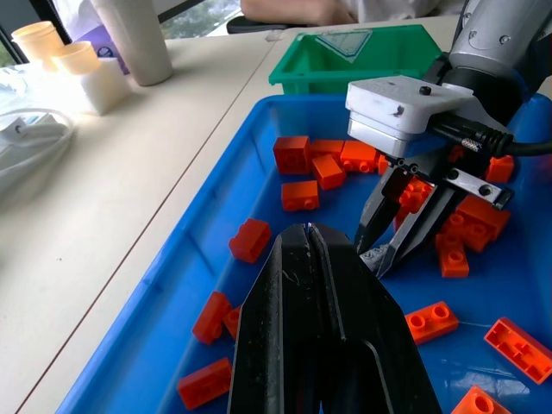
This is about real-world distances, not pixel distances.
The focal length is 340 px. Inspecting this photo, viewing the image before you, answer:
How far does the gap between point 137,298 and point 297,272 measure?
0.461ft

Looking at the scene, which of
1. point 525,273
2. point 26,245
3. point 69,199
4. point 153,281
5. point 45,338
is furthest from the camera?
point 69,199

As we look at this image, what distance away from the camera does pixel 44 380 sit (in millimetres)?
223

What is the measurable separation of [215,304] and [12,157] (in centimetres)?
33.5

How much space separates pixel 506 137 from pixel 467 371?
122 mm

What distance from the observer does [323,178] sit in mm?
288

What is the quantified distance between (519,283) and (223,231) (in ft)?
0.64

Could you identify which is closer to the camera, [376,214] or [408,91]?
[408,91]

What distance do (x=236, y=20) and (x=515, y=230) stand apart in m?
0.91

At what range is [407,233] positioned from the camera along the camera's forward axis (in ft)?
0.69

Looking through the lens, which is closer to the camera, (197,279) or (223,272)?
(197,279)

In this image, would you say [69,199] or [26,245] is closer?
[26,245]

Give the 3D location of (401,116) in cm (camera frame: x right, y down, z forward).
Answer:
(5.4, -4.0, 14.7)

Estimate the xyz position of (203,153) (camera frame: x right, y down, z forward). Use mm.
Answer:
(-82, -62, 384)

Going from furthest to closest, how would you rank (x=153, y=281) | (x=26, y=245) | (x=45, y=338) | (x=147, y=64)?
(x=147, y=64) > (x=26, y=245) > (x=45, y=338) > (x=153, y=281)

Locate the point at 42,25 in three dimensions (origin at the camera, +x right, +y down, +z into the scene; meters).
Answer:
(-0.335, -0.263, 0.481)

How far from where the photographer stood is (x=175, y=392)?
0.646 feet

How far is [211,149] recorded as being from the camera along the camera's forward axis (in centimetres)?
38.7

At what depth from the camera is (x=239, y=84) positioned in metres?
0.51

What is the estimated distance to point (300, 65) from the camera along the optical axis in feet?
1.26

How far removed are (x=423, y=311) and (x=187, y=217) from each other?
153 millimetres

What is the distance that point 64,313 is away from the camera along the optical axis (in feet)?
0.86

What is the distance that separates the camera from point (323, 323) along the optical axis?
0.06 meters
